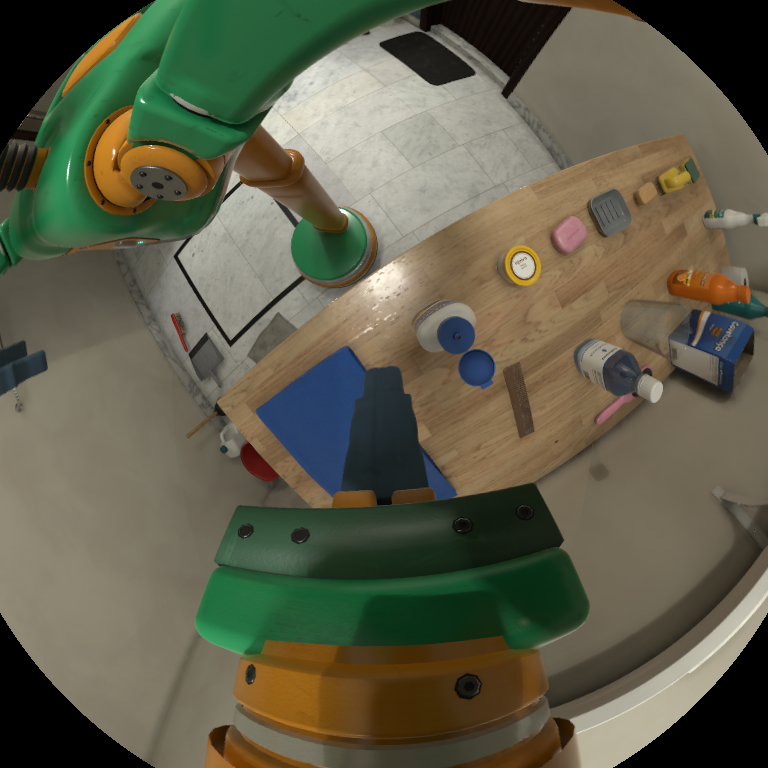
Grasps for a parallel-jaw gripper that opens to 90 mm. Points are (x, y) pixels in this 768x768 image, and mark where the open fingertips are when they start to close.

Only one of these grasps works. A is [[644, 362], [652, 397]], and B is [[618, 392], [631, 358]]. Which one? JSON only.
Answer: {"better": "A", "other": "misses"}

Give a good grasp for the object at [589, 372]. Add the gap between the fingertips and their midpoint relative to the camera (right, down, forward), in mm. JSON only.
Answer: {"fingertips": [[636, 400], [649, 368]], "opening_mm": 59, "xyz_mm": [425, 1, 296]}

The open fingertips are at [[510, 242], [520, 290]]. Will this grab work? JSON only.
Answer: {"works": true}

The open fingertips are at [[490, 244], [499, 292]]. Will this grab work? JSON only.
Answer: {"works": false, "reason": "slips"}

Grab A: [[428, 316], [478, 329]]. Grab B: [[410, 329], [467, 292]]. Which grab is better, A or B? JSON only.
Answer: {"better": "A", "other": "slips"}

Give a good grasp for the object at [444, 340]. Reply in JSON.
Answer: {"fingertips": [[442, 359], [483, 333]]}

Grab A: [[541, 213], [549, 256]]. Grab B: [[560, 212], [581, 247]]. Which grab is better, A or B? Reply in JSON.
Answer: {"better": "B", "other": "slips"}

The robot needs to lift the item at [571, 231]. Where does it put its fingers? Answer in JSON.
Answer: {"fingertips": [[554, 217], [577, 250]]}

